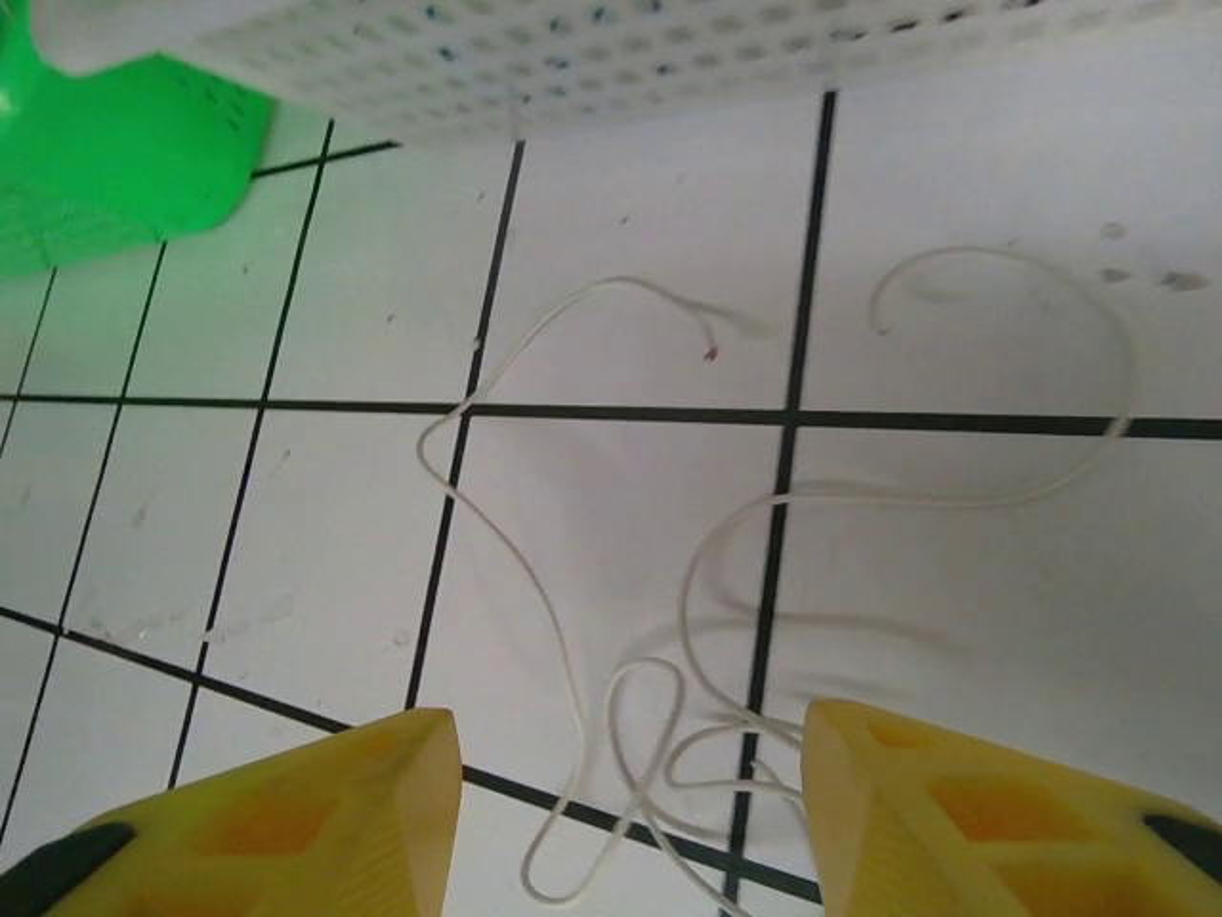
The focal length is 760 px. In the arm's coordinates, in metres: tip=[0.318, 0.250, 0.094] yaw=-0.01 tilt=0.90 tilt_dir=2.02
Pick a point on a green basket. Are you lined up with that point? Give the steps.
Green basket: at (138, 153)
Where the gripper would land if lowered vertically: (810, 728)
Error right in the image ≈ -0.204 m
Error up in the image ≈ 0.193 m
Image right, in the arm's axes = (cos(yaw), sin(yaw)) = (cos(-0.01), sin(-0.01)) = (1.000, -0.010)
Image up, in the arm's axes = (-sin(yaw), cos(yaw)) = (0.010, 1.000)
Move = error right × image right + error up × image up = -0.204 × (1.000, -0.010) + 0.193 × (0.010, 1.000) = (-0.202, 0.195) m
Goal = tip + move = (0.318, 0.250) + (-0.202, 0.195) = (0.116, 0.445) m
Length of the move = √((-0.202)² + 0.195²) = 0.281 m
Lined up (within 0.02 m)? 0.281 ≥ 0.02, so no
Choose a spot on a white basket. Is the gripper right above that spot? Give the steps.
White basket: at (413, 67)
Where the gripper would land if lowered vertically: (810, 728)
Error right in the image ≈ -0.063 m
Error up in the image ≈ 0.151 m
Image right, in the arm's axes = (cos(yaw), sin(yaw)) = (cos(-0.01), sin(-0.01)) = (1.000, -0.010)
Image up, in the arm's axes = (-sin(yaw), cos(yaw)) = (0.010, 1.000)
Move = error right × image right + error up × image up = -0.063 × (1.000, -0.010) + 0.151 × (0.010, 1.000) = (-0.061, 0.152) m
Goal = tip + move = (0.318, 0.250) + (-0.061, 0.152) = (0.257, 0.402) m
Length of the move = √((-0.061)² + 0.152²) = 0.164 m
Lined up (within 0.02 m)? 0.164 ≥ 0.02, so no
